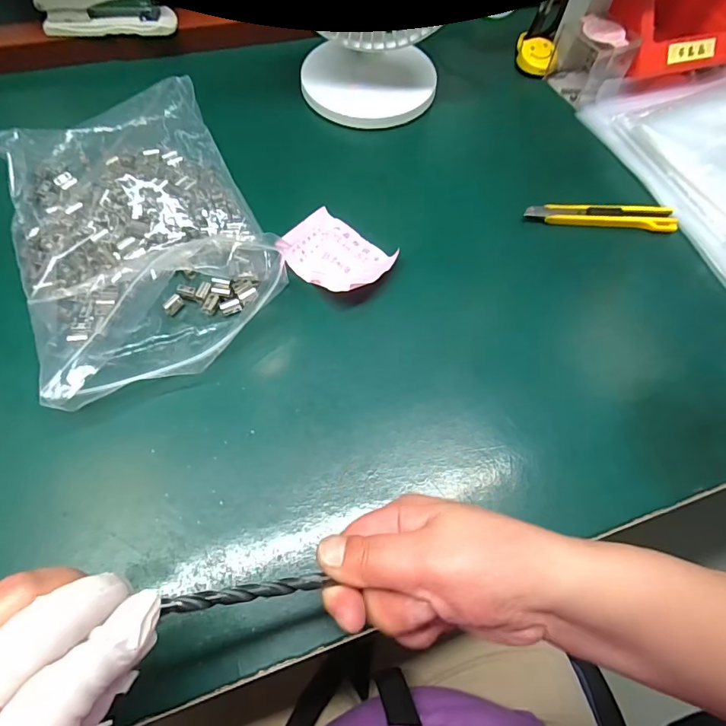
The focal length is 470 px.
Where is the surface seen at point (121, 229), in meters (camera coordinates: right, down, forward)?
(-0.190, -0.105, 0.369)

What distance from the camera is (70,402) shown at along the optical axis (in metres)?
0.288

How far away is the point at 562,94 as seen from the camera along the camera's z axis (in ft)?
1.623

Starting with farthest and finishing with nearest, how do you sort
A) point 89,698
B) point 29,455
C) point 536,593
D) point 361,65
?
point 361,65 → point 29,455 → point 536,593 → point 89,698

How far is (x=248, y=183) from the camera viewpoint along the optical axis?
418 millimetres

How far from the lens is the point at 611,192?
0.419 meters

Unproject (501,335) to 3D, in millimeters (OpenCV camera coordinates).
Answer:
(105, -20, 354)

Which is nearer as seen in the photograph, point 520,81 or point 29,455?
point 29,455

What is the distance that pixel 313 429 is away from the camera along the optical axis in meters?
0.316

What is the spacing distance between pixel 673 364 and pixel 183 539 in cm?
36.2

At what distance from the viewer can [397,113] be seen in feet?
1.512

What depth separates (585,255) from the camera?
15.59 inches

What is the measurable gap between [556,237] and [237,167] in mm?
288

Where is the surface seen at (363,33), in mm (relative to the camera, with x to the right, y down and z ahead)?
(0, -286, 408)

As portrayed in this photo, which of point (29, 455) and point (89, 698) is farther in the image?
point (29, 455)

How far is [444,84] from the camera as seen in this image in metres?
0.494

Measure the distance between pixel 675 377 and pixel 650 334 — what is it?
3.8 centimetres

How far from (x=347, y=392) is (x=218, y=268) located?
0.141 m

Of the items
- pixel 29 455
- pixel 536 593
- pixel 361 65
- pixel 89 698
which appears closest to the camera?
pixel 89 698

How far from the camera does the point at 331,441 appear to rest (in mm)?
312

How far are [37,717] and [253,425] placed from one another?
19.2 centimetres

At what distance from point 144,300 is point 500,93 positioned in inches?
16.21

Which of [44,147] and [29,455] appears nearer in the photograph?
[29,455]
